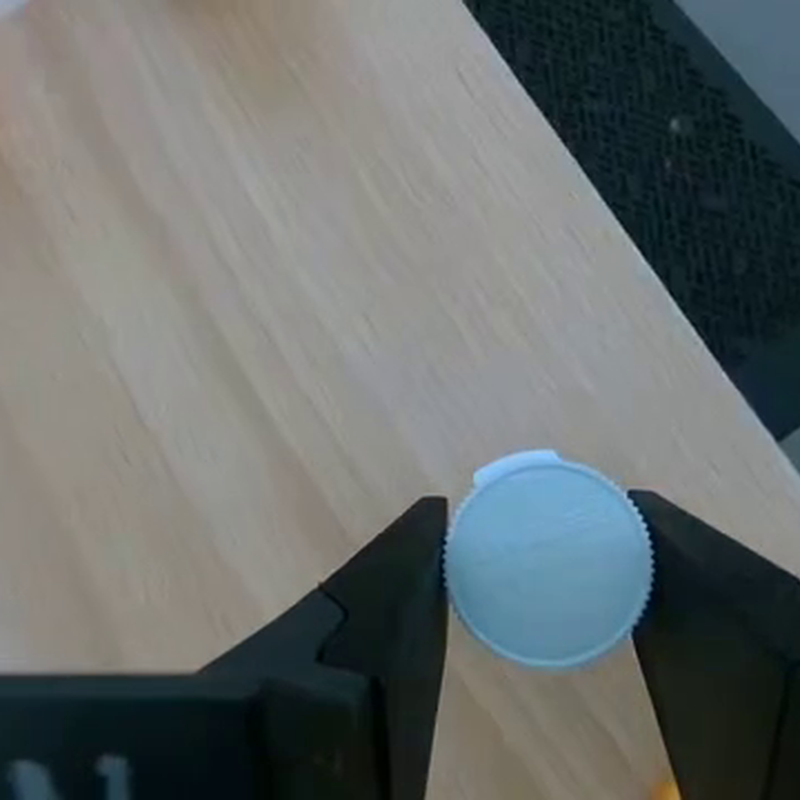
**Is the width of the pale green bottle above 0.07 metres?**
nope

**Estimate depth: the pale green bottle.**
0.091 metres

